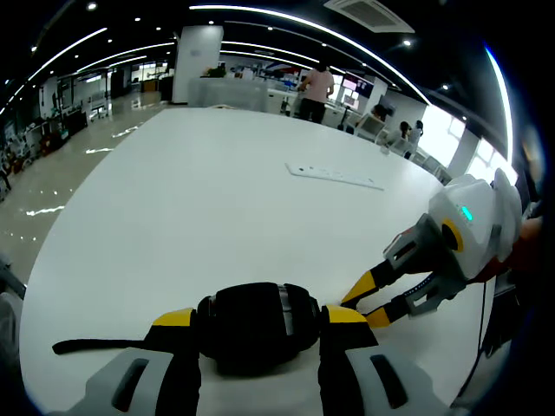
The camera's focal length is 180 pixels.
What's the depth of the black tape measure at (251,334) in this frame? No need to be exact.
=> It's roughly 8 centimetres from the lens.
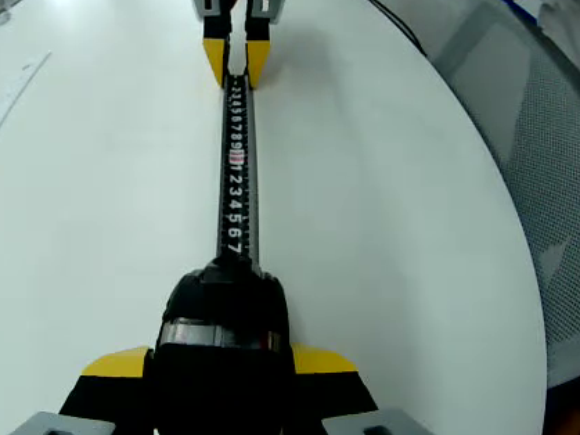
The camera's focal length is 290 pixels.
What's the depth of the point at (108,125) in this frame? No need to be exact.
=> It's roughly 23 centimetres from the lens.
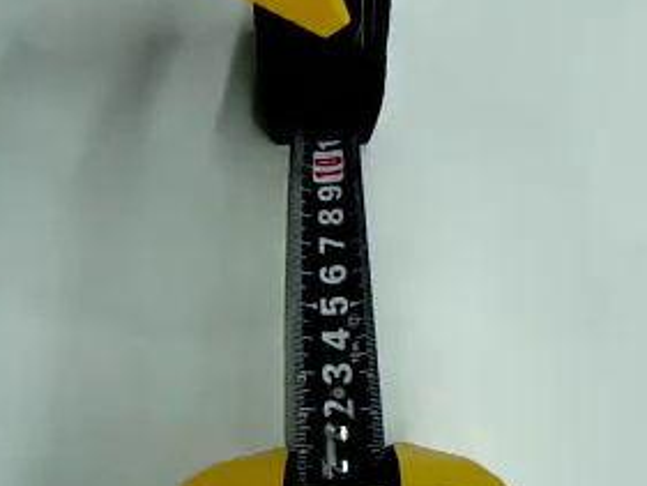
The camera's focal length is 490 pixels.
What's the depth of the point at (588,367) in this frame? No need to be exact.
=> It's roughly 14 centimetres from the lens.
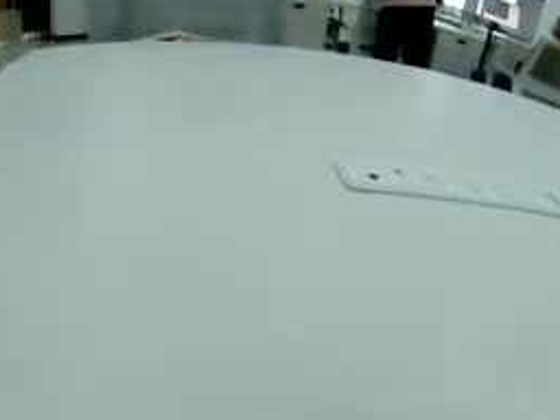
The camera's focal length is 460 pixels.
What's the depth of the point at (77,289) in this frame? No need to be exact.
=> It's roughly 23 centimetres from the lens.
